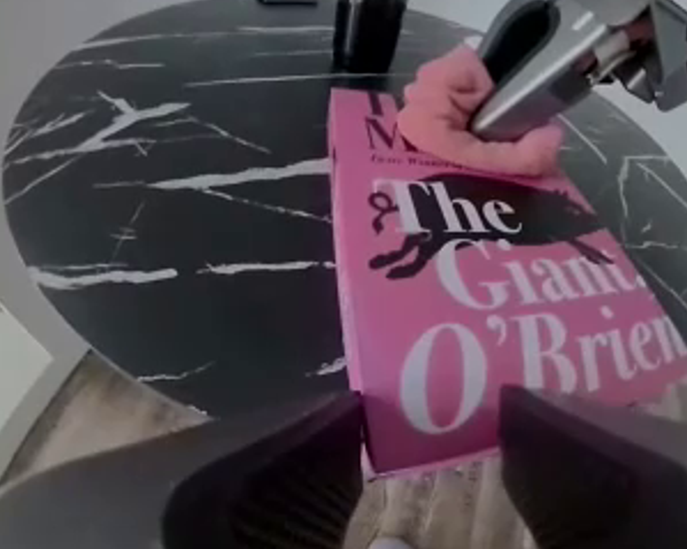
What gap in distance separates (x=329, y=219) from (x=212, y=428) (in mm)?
146

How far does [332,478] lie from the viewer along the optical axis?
0.261ft

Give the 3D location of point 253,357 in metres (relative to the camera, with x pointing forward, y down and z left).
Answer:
(0.148, 0.034, 0.037)

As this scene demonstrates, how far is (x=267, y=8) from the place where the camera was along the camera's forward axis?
1.571ft

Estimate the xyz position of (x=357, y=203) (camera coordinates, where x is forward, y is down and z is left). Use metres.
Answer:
(0.165, -0.034, -0.006)

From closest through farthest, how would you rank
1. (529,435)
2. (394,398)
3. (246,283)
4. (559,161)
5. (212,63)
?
(529,435)
(394,398)
(246,283)
(559,161)
(212,63)

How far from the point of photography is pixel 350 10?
0.977 ft

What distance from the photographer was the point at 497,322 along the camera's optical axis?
12.9 centimetres

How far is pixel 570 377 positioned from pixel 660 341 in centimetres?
6.4

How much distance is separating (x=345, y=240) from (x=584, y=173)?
0.249m

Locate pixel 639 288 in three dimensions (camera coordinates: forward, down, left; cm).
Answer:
(14.3, 1.3, -15.6)

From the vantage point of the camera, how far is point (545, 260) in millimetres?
152

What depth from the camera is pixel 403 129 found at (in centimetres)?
20.5

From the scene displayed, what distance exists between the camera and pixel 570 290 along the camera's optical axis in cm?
14.1

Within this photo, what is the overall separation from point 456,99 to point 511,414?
172 millimetres

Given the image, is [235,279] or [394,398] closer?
[394,398]

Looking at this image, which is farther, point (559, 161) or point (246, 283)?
point (559, 161)

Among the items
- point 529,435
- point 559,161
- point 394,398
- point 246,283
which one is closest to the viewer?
point 529,435

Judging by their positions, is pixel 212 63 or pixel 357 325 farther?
pixel 212 63

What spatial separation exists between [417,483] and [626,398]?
0.731 metres

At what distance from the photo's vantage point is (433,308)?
13.2 centimetres

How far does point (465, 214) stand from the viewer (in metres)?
0.167
